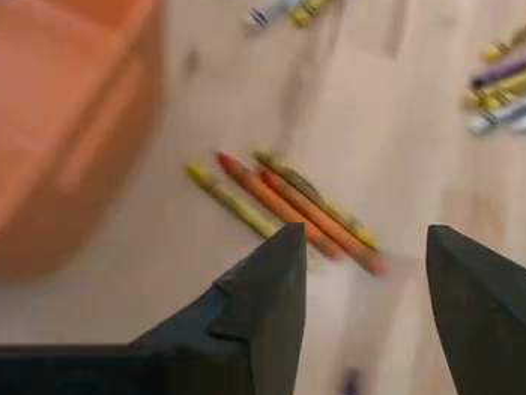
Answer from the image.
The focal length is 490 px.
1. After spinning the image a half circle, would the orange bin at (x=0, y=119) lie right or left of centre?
right
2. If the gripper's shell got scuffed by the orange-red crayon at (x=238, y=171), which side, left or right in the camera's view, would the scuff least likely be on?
right
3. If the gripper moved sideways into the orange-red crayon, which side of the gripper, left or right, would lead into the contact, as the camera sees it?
left
